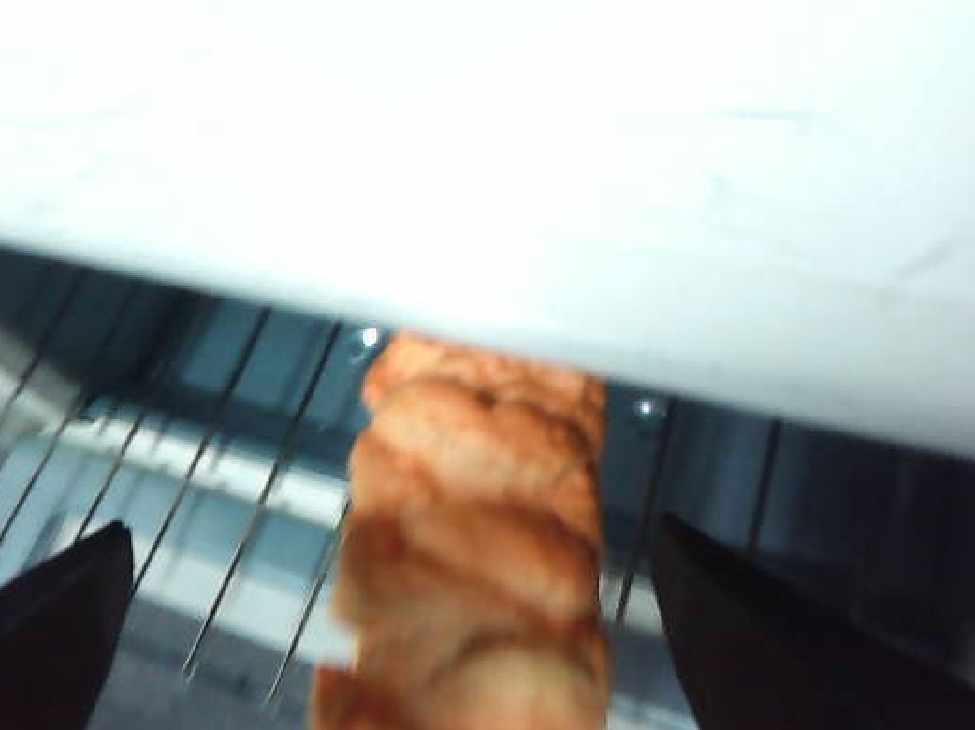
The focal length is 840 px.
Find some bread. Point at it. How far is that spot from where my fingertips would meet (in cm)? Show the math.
Where the fingertips would meet: pixel (397, 546), depth ≈ 12.3 cm
Bread: pixel (472, 588), depth ≈ 14.9 cm
Forward = object depth − fingertip depth = 14.9 − 12.3 = 2.6 cm
Right of the fingertips ≈ 1.3 cm
Down from the fingertips ≈ 1.4 cm
Distance = √(forward² + right² + down²) = √(2.6² + 1.3² + 1.4²) = 3.2 cm
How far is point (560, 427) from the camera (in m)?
0.163
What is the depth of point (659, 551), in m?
0.119
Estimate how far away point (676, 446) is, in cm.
26.7
